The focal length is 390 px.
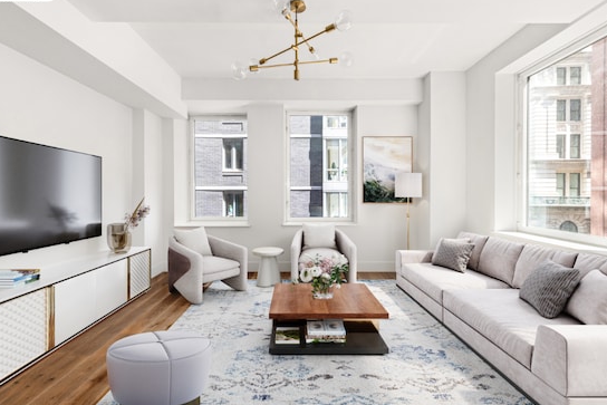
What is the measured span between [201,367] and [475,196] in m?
4.26

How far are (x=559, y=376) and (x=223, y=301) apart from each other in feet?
10.7

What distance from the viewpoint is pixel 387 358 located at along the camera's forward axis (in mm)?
2927

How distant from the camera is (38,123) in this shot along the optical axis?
3.48 m

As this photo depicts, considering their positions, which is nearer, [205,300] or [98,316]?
[98,316]

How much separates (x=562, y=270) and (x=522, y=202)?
1.96 meters

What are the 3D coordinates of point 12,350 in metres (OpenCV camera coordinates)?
(-1.90, 0.97, 2.54)

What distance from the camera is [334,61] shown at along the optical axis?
3.28 metres

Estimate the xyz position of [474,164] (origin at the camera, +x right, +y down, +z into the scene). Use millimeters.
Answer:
(2252, -502, 5241)

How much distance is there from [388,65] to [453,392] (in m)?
4.05

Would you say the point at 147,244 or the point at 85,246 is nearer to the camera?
the point at 85,246

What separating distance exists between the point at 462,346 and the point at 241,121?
4797 mm

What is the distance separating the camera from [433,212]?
5524mm

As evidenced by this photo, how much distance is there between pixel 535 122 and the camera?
440 centimetres

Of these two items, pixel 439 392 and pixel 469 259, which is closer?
pixel 439 392

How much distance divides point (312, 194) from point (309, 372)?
4.05 m

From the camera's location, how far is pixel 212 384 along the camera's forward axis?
2.53 meters

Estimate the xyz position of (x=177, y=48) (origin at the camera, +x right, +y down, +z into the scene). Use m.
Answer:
(-1.47, -1.80, 4.54)

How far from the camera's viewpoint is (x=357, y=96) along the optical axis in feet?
19.1

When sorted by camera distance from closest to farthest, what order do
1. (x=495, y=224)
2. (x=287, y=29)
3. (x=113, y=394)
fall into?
(x=113, y=394) < (x=287, y=29) < (x=495, y=224)

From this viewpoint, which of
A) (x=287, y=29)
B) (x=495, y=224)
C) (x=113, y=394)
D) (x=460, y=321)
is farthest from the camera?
(x=495, y=224)

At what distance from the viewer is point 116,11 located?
293cm

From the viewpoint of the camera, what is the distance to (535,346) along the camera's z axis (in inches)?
88.6
